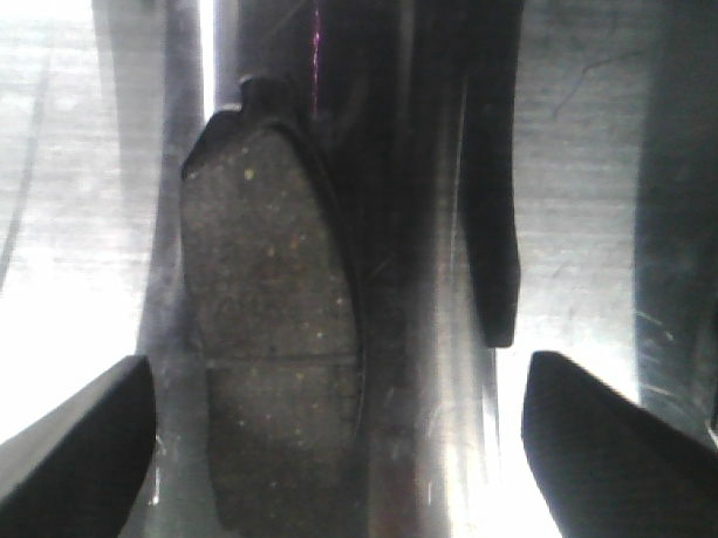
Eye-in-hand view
[request] depth from camera for the spot at 672,430
Give it in m. Reply in plain English.
[reply] Depth: 0.086 metres.
[request] Can you tell how far the spot at 186,404 is from the camera (m)? Reply in plain English.
[reply] About 0.146 metres.
[request] please estimate depth for the spot at 225,264
Give it in m. Reply in plain English.
[reply] About 0.124 metres from the camera.
[request] What's the depth of the spot at 573,318 in this frame (m)? Reply in plain English.
[reply] Approximately 0.142 metres.
[request] What's the depth of the spot at 302,123 in this frame (m)? Reply in plain English.
[reply] 0.121 metres from the camera.
